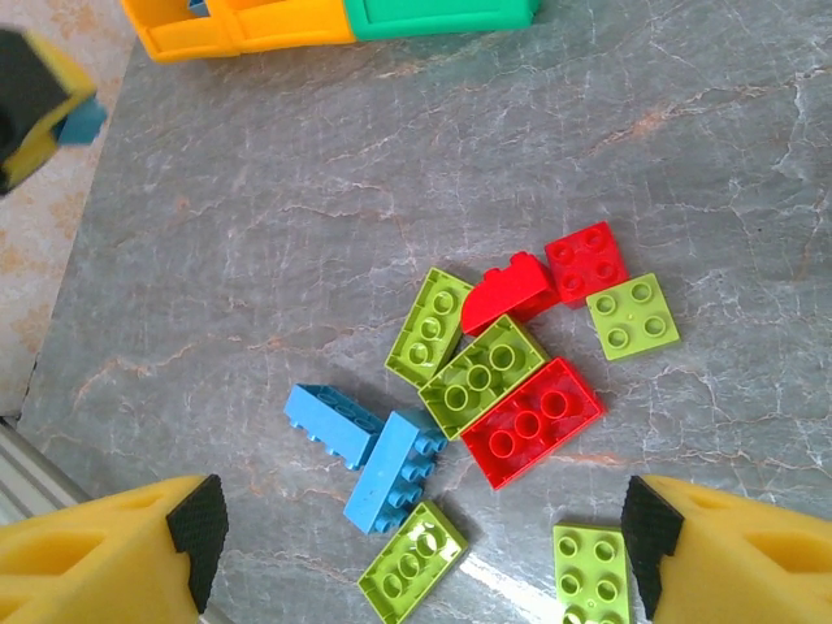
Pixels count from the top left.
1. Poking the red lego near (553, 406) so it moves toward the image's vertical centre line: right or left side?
right
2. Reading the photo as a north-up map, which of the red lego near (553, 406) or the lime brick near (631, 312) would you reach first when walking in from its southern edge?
the red lego
